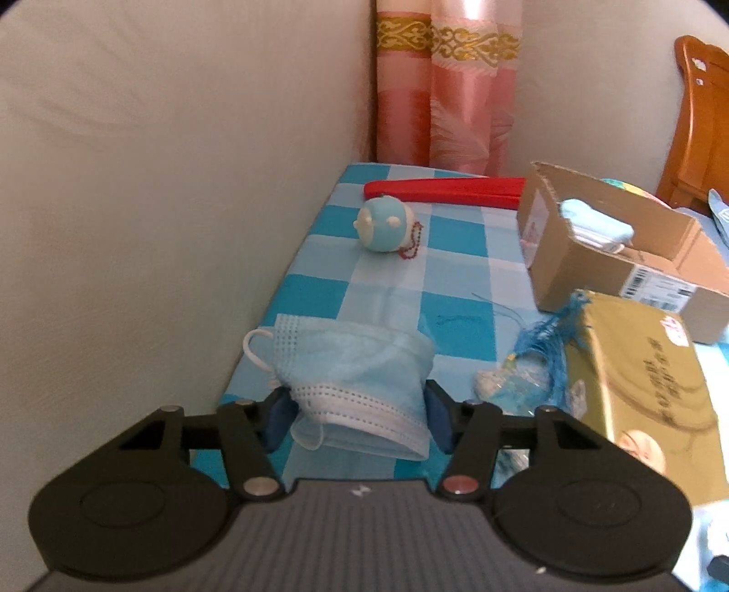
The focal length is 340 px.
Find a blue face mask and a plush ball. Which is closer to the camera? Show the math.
Blue face mask: at (355, 379), depth ≈ 12.3 cm
Plush ball: at (383, 222), depth ≈ 25.4 cm
Compare the depths: 12.3 < 25.4
Closer to the camera: blue face mask
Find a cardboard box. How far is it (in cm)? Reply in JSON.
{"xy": [641, 276], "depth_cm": 17.9}
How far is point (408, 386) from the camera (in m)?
0.128
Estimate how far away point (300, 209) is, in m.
0.287
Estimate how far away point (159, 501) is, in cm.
4.9
